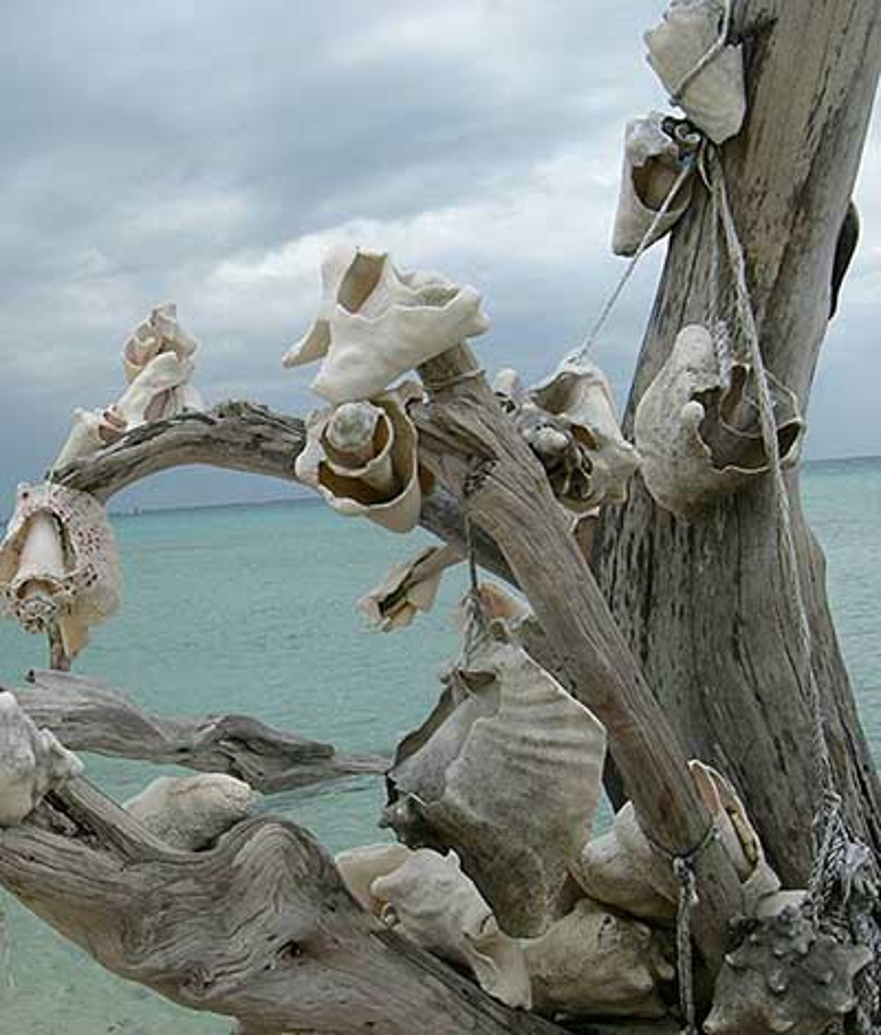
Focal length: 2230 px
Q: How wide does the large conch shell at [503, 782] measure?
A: around 0.15 m
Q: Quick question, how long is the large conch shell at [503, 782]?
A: around 0.22 m
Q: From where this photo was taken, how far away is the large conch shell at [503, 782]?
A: around 1.57 m
